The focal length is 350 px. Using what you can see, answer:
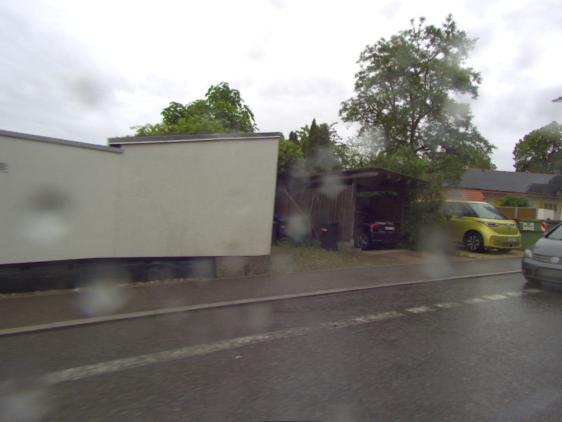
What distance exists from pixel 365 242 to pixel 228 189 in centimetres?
619

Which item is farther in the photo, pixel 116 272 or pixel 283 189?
pixel 283 189

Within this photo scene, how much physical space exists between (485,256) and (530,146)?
4899 cm

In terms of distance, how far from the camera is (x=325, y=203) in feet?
39.0

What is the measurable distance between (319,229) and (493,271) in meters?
5.00

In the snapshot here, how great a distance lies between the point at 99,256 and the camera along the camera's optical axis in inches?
232

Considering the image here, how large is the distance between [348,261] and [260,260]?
8.80 ft

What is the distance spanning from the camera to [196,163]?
21.9ft

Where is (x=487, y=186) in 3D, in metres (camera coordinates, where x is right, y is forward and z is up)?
(21.28, 35.36, 2.43)

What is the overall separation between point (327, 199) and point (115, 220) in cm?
734

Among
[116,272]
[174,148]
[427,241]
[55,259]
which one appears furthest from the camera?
[427,241]

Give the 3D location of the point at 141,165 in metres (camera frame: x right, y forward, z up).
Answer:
(-2.47, 6.19, 0.77)

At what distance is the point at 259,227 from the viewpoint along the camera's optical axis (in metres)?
7.42

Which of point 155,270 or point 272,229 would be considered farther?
point 272,229

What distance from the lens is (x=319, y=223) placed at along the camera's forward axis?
11.4 meters

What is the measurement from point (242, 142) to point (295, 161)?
6070 mm

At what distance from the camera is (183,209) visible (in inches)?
260

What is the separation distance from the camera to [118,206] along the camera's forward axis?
603cm

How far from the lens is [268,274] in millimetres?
7319

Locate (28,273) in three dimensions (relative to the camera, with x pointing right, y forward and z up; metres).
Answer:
(-3.89, 5.40, -0.92)

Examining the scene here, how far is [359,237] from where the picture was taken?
12.0 metres

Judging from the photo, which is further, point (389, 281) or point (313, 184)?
point (313, 184)

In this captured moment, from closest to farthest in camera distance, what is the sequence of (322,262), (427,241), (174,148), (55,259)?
(55,259)
(174,148)
(322,262)
(427,241)
